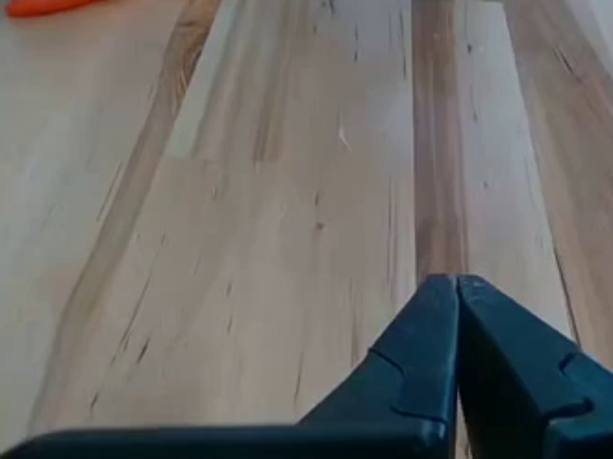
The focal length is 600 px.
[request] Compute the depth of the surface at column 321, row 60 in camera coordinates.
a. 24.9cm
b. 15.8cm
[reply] a
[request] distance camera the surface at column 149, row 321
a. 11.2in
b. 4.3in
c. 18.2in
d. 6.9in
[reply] d
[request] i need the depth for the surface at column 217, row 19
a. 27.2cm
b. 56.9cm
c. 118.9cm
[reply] a
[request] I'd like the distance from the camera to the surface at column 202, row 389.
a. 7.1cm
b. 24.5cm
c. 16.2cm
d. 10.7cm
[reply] c
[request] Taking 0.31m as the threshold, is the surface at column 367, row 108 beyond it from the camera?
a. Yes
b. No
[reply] b
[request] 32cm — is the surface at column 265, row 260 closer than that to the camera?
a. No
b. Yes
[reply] b
